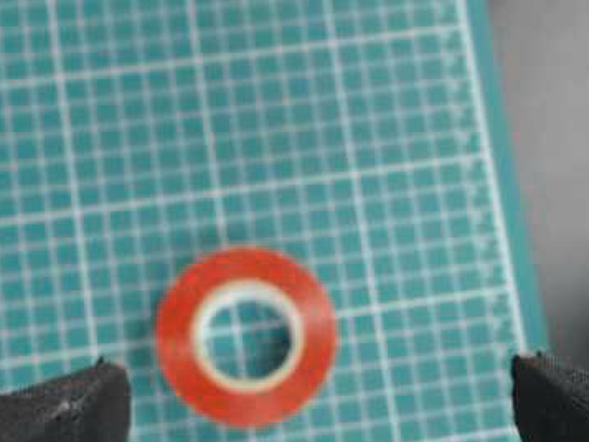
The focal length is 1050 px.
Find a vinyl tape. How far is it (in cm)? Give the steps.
Location: (226, 277)
Edge pixels: (191, 406), (301, 266)
Size in pixels = √((301 − 191)² + (406 − 266)²) = 178 px
Physical size ≈ 5.9 cm
Distance from the camera = focal length × physical size / size in pixels = 1050 × 5.9 / 178 = 34.8 cm
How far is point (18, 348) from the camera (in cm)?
35.8
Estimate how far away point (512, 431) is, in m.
0.364
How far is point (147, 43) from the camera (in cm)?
37.7
